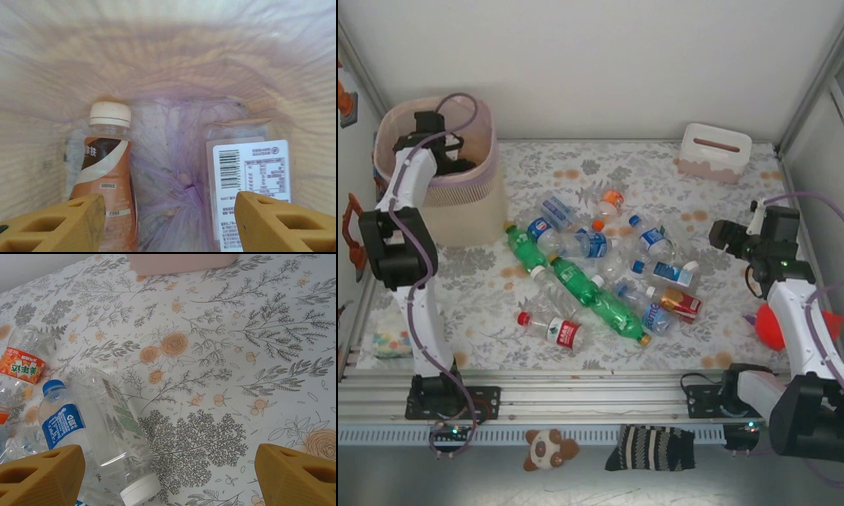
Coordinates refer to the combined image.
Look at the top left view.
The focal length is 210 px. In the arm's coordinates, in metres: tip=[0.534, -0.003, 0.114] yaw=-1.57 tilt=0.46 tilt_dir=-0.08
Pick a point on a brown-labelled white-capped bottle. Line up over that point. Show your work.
Brown-labelled white-capped bottle: pixel (105, 173)
Spot straight below the gripper: (166, 167)
Offset right in the image ≈ -0.045 m
Offset up in the image ≈ 0.003 m
Image right, in the arm's axes = (cos(yaw), sin(yaw)) = (cos(-1.57), sin(-1.57)) = (0.001, -1.000)
Image up, in the arm's axes = (-sin(yaw), cos(yaw)) = (1.000, 0.001)
Move = offset right × image right + offset up × image up = -0.045 × (0.001, -1.000) + 0.003 × (1.000, 0.001) = (0.003, 0.045) m
Goal = tip + move = (0.534, -0.003) + (0.003, 0.045) = (0.537, 0.042) m
Length of the move = √(0.003² + 0.045²) = 0.045 m
Lined up before the move (within 0.02 m)? 0.045 ≥ 0.02, so no
